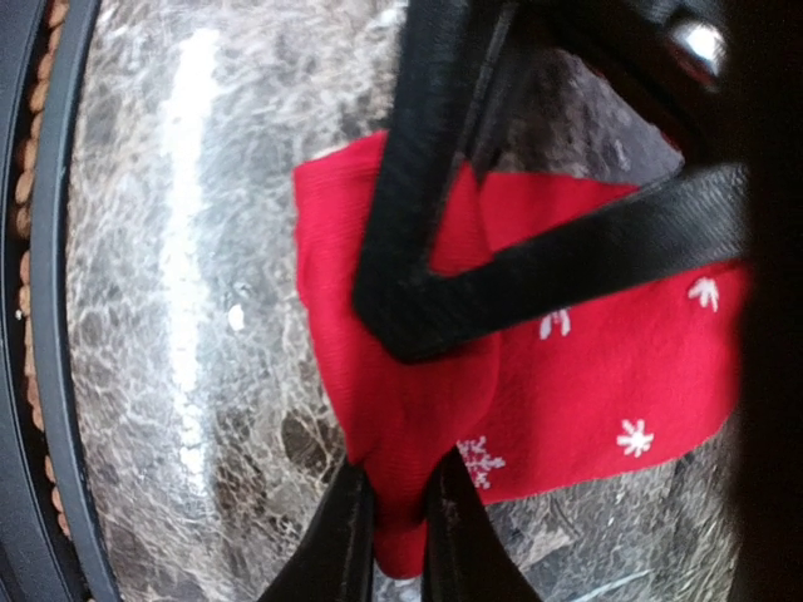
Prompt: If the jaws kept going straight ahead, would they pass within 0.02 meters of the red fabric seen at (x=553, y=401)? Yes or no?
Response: no

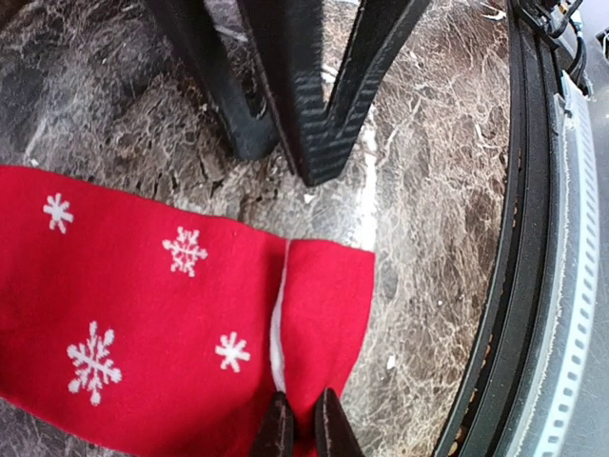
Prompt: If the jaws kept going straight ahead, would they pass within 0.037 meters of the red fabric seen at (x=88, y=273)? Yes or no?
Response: no

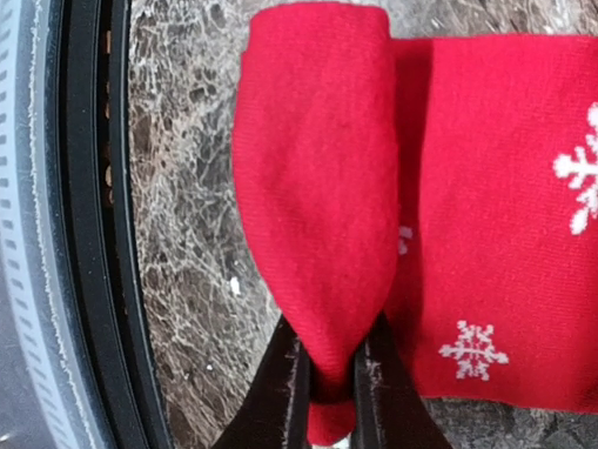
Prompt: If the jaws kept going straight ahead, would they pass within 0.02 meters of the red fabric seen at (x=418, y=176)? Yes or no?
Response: no

